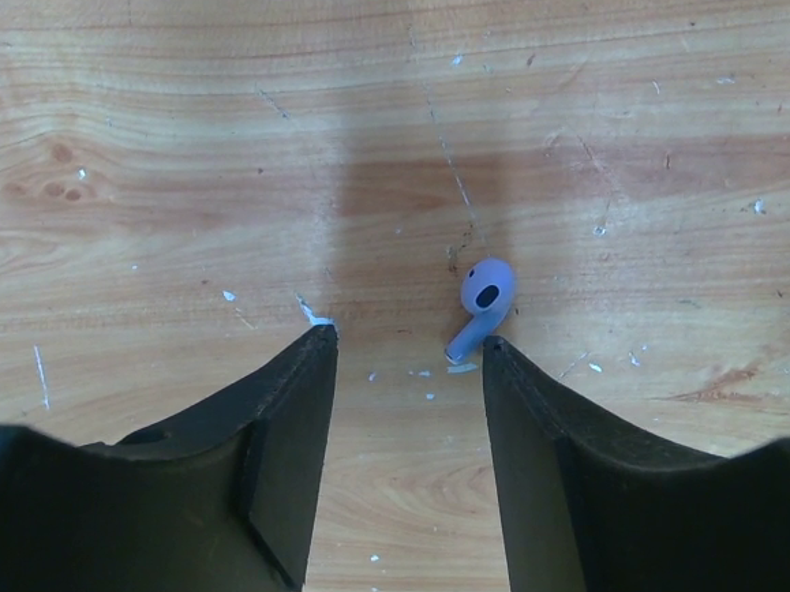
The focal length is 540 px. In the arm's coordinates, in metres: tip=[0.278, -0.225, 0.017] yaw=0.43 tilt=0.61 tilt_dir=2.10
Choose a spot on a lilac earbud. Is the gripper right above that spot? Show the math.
Lilac earbud: at (489, 284)
Going straight down, the gripper lands at: (406, 339)
Error right in the picture: about 0.021 m
Error up in the picture: about 0.020 m
Picture right, in the arm's axes = (cos(yaw), sin(yaw)) = (cos(0.43), sin(0.43)) = (0.909, 0.417)
Picture up, in the arm's axes = (-sin(yaw), cos(yaw)) = (-0.417, 0.909)
Move = error right * picture right + error up * picture up = 0.021 * (0.909, 0.417) + 0.020 * (-0.417, 0.909) = (0.011, 0.027) m
New position = tip + move = (0.278, -0.225) + (0.011, 0.027) = (0.289, -0.198) m
Distance to move = sqrt(0.011^2 + 0.027^2) = 0.029 m
Lined up (within 0.02 m)? 0.029 >= 0.02, so no
